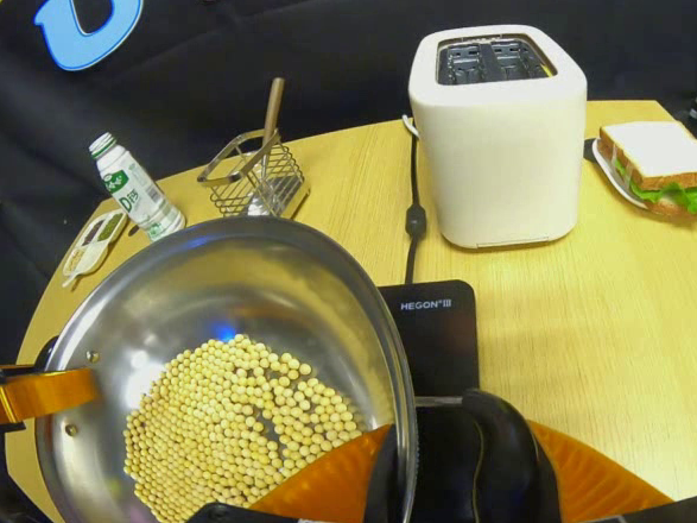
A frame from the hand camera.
Is distance camera to the surface at x=679, y=231 smaller than 170 millimeters? Return a boolean. -> False
Range to the cooktop located at x=441, y=336? Report lengths in mm. -> 225 millimeters
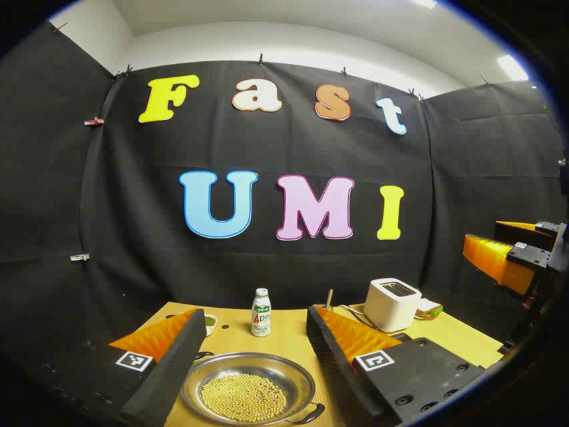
Is distance camera to the surface at x=224, y=310 smaller than 500 millimeters? Return a boolean. -> False
Range to the wooden table located at x=289, y=335? Report lengths in mm. -> 617 millimeters
